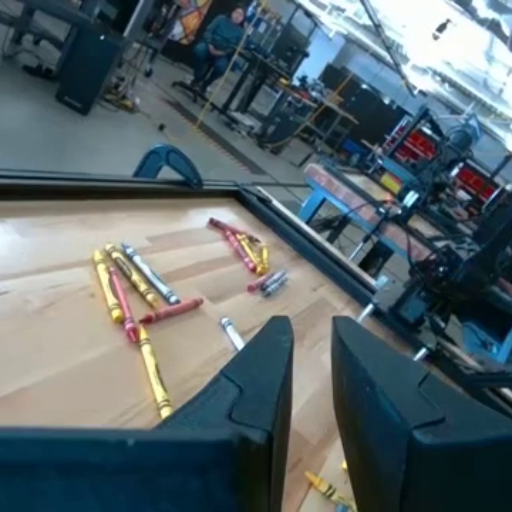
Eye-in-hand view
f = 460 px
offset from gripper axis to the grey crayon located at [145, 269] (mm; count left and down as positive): +136, +107
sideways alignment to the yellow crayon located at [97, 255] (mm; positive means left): +174
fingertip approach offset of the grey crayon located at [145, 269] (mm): 323
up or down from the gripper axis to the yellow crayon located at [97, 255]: down
